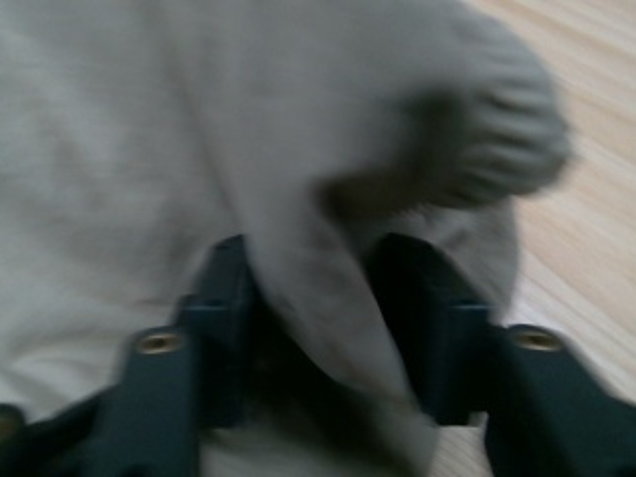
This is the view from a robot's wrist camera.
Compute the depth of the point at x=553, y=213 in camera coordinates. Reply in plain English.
From where the picture was taken, the point at x=553, y=213 is about 15 cm away.
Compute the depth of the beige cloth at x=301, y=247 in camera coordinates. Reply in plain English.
From where the picture was taken, the beige cloth at x=301, y=247 is about 8 cm away.
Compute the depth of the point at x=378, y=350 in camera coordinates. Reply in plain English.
From where the picture was taken, the point at x=378, y=350 is about 8 cm away.
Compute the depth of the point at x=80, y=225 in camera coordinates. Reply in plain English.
From where the picture was taken, the point at x=80, y=225 is about 11 cm away.
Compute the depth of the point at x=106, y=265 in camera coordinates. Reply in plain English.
From where the picture was taken, the point at x=106, y=265 is about 11 cm away.
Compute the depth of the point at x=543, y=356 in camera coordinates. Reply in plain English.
From where the picture was taken, the point at x=543, y=356 is about 7 cm away.
